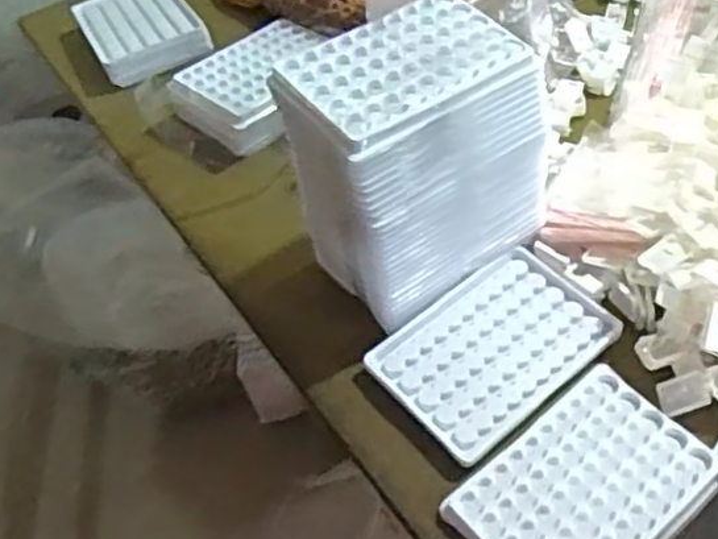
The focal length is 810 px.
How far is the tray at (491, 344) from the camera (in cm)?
49.1
